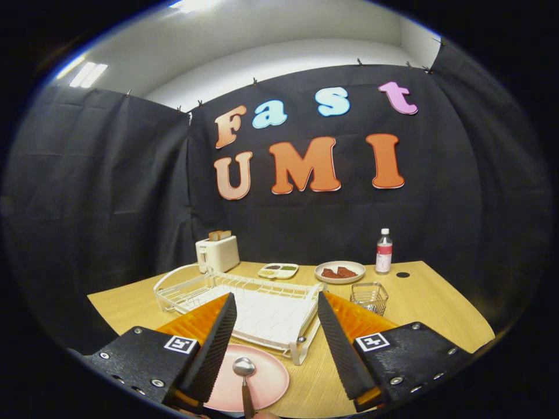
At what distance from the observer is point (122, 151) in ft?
2.705

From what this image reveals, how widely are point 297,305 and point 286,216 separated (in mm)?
569

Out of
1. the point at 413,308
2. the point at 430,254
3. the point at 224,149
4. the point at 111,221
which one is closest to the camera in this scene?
the point at 413,308

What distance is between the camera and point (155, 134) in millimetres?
1035

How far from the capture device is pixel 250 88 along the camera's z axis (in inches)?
43.28

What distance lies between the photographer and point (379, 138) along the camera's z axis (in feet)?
2.490

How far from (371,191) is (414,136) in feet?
1.346

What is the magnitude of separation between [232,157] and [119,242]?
0.910 m

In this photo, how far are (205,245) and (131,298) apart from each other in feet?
1.283

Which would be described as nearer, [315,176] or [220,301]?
[220,301]

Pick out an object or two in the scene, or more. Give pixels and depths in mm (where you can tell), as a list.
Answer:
- bottle [384, 251]: 588 mm
- shiny spoon [244, 372]
- wooden table [438, 302]
- white dish rack [252, 302]: 473 mm
- small wire basket [369, 297]
- toaster [217, 253]: 708 mm

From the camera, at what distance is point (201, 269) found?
701mm

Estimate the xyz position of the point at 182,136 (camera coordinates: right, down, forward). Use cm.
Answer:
(-74.3, -65.9, 124.2)

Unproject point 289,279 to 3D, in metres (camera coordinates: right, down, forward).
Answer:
(0.037, 0.292, 0.657)

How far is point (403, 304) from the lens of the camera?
0.357 meters

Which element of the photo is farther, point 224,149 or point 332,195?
point 224,149

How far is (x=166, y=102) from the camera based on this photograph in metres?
1.581

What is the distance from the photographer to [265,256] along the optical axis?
3.285ft
